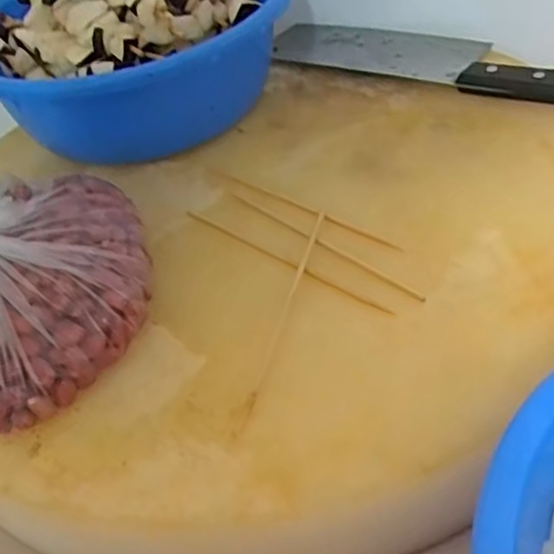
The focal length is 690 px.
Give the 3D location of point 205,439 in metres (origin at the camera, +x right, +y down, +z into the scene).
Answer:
(-0.029, 0.066, 0.281)

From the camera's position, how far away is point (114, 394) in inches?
12.01

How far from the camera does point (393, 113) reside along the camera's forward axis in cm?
44.2

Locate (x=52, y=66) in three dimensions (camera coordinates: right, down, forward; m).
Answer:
(-0.142, -0.133, 0.431)

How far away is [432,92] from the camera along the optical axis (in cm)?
45.2

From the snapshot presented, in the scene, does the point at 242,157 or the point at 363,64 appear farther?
the point at 363,64

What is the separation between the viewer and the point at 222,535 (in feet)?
0.853

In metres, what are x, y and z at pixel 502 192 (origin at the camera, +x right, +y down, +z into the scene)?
(0.121, -0.045, 0.368)

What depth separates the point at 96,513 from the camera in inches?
10.29

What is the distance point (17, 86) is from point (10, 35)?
0.133ft

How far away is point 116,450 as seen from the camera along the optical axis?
28.3cm

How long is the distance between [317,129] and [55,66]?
169 mm

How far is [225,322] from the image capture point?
322mm

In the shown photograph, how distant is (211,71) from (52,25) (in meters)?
0.127

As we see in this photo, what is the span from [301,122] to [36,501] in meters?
0.281

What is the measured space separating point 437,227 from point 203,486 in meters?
0.178

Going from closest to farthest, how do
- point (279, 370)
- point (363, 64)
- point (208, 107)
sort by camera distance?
point (279, 370) → point (208, 107) → point (363, 64)

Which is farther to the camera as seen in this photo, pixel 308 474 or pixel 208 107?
pixel 208 107

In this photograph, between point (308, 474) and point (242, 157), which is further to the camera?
point (242, 157)

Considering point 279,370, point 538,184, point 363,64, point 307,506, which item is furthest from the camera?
point 363,64

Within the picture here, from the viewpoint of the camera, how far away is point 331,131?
436 mm

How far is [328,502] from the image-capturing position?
0.819ft

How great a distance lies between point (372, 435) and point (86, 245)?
164 millimetres
